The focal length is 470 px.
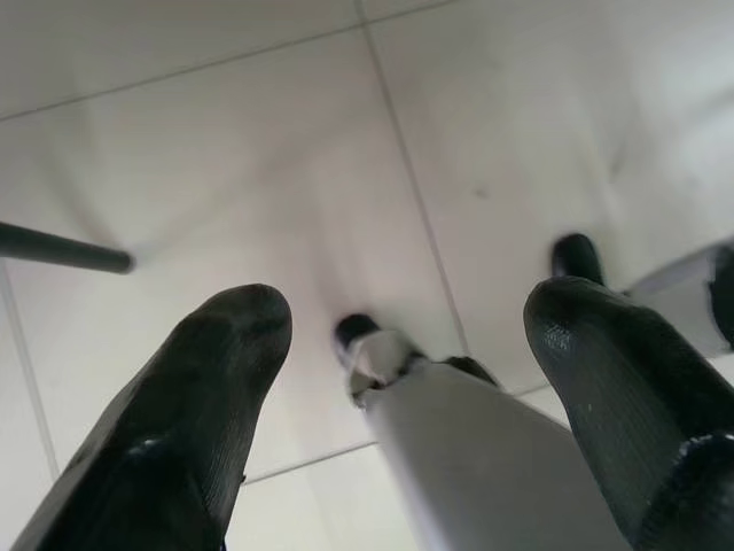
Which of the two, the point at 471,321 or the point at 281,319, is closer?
the point at 281,319

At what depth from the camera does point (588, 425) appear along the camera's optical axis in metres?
0.08

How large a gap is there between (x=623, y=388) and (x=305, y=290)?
56.7 cm

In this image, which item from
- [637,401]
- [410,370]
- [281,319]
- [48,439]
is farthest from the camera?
[48,439]

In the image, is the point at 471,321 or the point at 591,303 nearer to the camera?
the point at 591,303

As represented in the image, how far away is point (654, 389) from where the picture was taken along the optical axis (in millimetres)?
63

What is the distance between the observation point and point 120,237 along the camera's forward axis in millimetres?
616

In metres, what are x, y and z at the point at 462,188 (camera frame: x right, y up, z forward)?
(0.125, 0.116, 0.638)

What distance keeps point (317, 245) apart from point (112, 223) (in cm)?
27.3

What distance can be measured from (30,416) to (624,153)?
2.910ft

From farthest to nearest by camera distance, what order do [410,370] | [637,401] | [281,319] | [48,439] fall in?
[48,439]
[410,370]
[281,319]
[637,401]

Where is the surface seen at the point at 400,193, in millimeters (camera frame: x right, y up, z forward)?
(40, 109, 633)

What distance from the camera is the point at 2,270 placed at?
61.3 centimetres

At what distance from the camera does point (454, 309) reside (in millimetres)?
624

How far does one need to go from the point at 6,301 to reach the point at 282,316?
27.22 inches

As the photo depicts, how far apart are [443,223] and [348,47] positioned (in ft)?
0.91

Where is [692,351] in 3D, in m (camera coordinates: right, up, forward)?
(0.047, -0.011, 0.067)

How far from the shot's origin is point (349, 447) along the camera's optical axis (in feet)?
1.99

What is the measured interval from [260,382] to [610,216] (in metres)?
0.67

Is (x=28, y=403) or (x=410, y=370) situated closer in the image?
(x=410, y=370)

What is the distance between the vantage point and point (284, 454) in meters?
0.61

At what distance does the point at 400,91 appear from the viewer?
2.117 ft

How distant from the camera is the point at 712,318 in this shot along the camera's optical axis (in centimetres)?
40.7
